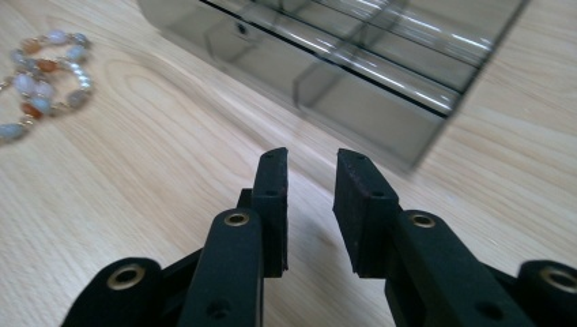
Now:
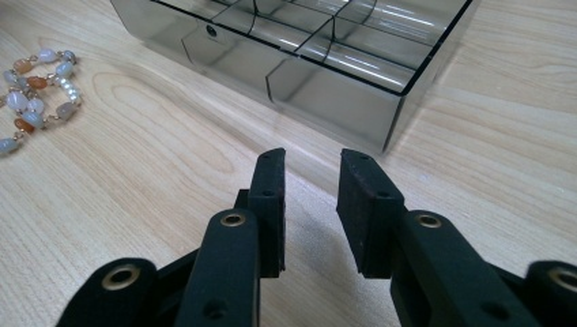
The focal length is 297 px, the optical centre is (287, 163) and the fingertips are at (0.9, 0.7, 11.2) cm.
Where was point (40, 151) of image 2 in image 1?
[47, 140]
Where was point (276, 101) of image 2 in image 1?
[301, 107]
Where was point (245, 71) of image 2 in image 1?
[267, 71]
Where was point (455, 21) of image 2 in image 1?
[498, 41]
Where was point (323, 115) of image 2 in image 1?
[349, 125]
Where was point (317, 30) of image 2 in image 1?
[349, 36]
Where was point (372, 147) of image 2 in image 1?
[396, 162]
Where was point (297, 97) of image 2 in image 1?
[321, 103]
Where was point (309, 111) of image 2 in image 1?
[334, 119]
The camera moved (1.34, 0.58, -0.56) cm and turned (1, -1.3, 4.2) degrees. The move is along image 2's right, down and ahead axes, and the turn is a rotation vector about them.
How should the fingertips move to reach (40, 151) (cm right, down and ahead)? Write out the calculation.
In image 1: (47, 140)
Lens distortion: small
With the camera's turn undone = (47, 140) rotated by (-1, 1.3, -4.2) degrees = (57, 163)
Shift in x = 57 - 40 = 17 px
Pixels from centre = 57 - 287 = -230 px
Depth = (focal length · move right - pixels from centre · move ahead) / shift = (297 · 1.34 - (-230) · (-0.56)) / 17 = (397.98 - 128.8) / 17 = 269.18 / 17 = 15.8 cm
Right of the camera ≈ -13.3 cm
Down from the camera ≈ -0.6 cm
From the fingertips = (right, down, depth) - fingertips = (-13.3, -0.6, 15.8) - (0.9, 0.7, 11.2) = (-14.2, -1.3, 4.6) cm
Would closing now pinch that exact spot? no
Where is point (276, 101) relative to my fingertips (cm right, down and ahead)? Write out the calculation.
In image 1: (301, 107)
Lens distortion: small
With the camera's turn undone = (301, 107) rotated by (-1, 1.3, -4.2) degrees = (304, 111)
Shift in x = 304 - 276 = 28 px
Pixels from centre = 304 - 287 = 17 px
Depth = (focal length · move right - pixels from centre · move ahead) / shift = (297 · 1.34 - 17 · (-0.56)) / 28 = (397.98 - (-9.52)) / 28 = 407.5 / 28 = 14.6 cm
Right of the camera = (x - centre x) · depth / focal length = (276 - 287) · 14.6 / 297 = -0.5 cm
Down from the camera = (y - centre y) · depth / focal length = (101 - 163) · 14.6 / 297 = -3.0 cm
From the fingertips = (right, down, depth) - fingertips = (-0.5, -3.0, 14.6) - (0.9, 0.7, 11.2) = (-1.4, -3.7, 3.4) cm
Would closing now pinch that exact spot? no
